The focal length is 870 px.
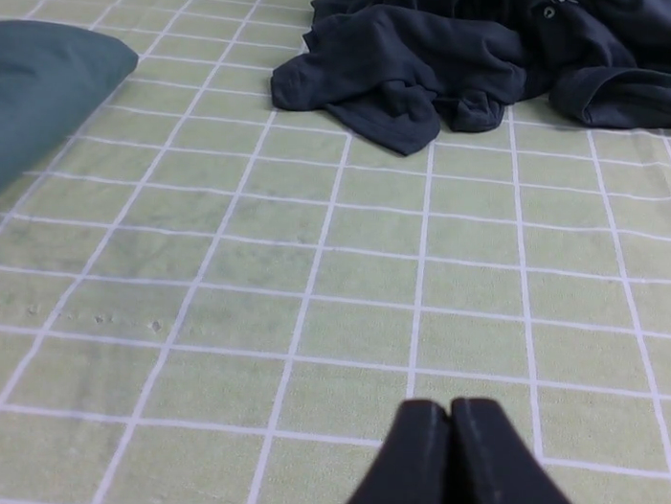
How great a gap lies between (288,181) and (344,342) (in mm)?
128

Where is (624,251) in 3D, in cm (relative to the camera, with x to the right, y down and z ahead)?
(13.9, 0.0, 40.9)

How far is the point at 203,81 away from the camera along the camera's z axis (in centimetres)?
54.7

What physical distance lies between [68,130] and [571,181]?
26.3 cm

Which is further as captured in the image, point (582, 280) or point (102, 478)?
point (582, 280)

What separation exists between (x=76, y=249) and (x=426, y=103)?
0.705 feet

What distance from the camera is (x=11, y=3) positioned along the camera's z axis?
2.013 ft

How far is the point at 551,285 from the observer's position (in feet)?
1.261

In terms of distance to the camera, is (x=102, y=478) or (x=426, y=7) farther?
(x=426, y=7)

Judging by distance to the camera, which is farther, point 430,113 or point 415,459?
point 430,113

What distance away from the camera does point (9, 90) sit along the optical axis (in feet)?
1.383

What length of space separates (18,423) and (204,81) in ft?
0.947

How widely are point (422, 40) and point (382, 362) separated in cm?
25.7

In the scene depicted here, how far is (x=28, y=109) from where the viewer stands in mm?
419

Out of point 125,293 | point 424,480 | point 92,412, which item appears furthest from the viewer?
point 125,293

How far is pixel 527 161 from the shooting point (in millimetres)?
482

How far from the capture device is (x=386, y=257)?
399 millimetres

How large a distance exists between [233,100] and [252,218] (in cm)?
13.2

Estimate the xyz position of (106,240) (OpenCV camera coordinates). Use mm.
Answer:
(-101, -5, 401)

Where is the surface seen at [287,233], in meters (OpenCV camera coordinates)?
(-0.022, -0.009, 0.412)

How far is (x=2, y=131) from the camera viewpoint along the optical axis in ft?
1.319

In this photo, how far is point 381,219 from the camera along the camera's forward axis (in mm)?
425

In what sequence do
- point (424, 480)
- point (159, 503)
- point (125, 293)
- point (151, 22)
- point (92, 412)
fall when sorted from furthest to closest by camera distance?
1. point (151, 22)
2. point (125, 293)
3. point (92, 412)
4. point (159, 503)
5. point (424, 480)
